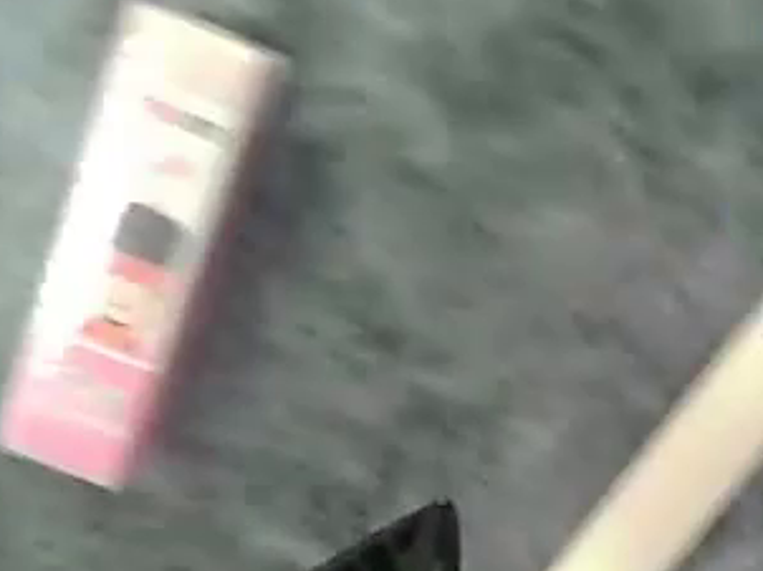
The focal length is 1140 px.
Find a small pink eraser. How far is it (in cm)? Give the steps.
Position in the image: (188, 92)
Endpoints: (70, 473), (209, 27)
Span in pixels = sqrt((209 - 70)**2 + (473 - 27)**2) = 467 px
Real span ~ 5.8 cm
Distance = focal length * real span / span in pixels = 1140 * 5.8 / 467 = 14.2 cm
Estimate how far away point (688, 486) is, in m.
0.148
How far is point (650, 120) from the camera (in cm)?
14.6
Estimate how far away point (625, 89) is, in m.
0.146
